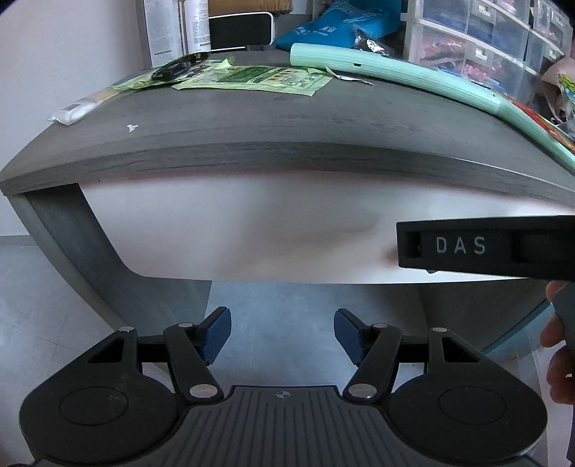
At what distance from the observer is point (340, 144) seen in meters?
0.123

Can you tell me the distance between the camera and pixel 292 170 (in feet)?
0.504

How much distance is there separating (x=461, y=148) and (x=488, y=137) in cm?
6.4

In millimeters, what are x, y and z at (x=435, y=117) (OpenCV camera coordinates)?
(114, -102, 165)

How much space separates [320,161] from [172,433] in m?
0.127

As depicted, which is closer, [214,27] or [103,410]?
[103,410]

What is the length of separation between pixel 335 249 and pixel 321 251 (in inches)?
0.43

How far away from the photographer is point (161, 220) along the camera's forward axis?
18.2cm

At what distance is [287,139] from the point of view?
4.87 inches

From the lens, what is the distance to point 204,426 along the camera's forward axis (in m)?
0.047

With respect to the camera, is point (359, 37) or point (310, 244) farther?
point (359, 37)

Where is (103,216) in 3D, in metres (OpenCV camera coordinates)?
(-0.147, -0.028, 0.179)

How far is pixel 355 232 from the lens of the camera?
0.185 meters

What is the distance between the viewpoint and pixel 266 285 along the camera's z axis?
927mm

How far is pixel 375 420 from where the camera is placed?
0.160 ft

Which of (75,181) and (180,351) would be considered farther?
(75,181)

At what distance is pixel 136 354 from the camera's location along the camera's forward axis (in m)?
0.072

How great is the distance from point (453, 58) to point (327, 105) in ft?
1.090

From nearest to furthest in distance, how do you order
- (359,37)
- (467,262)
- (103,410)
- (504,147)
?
(103,410) → (467,262) → (504,147) → (359,37)

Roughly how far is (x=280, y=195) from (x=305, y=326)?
72.8 cm

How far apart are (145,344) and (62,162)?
5.43 inches

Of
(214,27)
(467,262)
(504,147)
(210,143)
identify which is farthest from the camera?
(214,27)

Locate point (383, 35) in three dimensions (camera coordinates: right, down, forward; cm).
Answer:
(15.8, -35.1, 31.1)
